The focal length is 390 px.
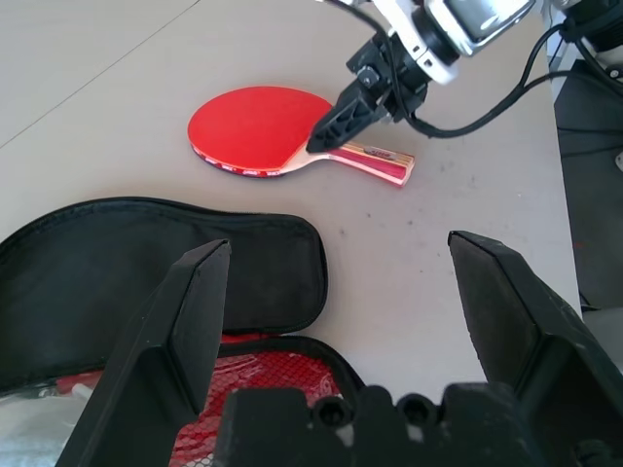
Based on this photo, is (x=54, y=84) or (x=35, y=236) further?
(x=54, y=84)

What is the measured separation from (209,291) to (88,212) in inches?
11.86

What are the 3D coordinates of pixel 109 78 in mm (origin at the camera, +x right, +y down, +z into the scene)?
(-278, -214, 524)

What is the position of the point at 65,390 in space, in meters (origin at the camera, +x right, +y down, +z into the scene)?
(-0.161, 0.102, 0.248)

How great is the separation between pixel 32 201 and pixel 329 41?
469 millimetres

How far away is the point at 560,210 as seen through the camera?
0.35 m

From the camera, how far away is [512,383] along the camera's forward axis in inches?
3.27

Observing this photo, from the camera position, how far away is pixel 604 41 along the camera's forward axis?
0.936ft

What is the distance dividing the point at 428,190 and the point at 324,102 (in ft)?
0.56

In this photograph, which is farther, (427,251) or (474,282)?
(427,251)

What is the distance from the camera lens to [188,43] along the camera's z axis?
23.56 inches

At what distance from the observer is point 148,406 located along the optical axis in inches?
2.96

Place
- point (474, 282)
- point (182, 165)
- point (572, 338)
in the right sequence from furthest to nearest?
point (182, 165) > point (474, 282) > point (572, 338)

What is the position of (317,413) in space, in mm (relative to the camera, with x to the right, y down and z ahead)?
(1, 29, 61)

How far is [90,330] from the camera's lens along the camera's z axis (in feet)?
0.91

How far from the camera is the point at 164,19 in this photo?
2.167 ft

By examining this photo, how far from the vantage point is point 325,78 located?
1.723 feet

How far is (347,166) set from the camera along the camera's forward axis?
0.40 meters

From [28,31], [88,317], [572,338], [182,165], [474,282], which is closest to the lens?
[572,338]

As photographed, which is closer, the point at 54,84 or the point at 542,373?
the point at 542,373

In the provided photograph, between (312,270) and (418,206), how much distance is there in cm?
12.3

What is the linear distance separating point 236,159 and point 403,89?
174 millimetres

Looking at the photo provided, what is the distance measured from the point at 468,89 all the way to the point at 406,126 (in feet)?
0.45
